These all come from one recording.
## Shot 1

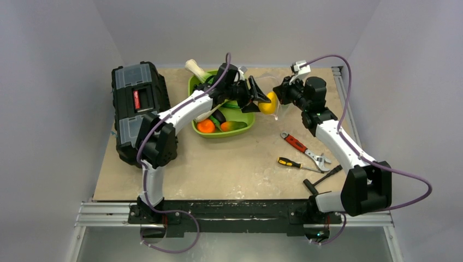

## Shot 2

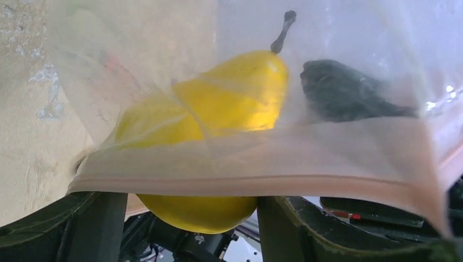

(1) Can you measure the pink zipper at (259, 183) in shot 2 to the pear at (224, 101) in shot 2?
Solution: 42 millimetres
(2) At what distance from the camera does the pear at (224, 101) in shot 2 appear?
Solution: 132 millimetres
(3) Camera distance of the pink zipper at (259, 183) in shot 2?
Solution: 106 millimetres
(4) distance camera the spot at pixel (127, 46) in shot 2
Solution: 286 millimetres
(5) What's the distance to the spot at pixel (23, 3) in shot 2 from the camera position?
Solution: 229 millimetres
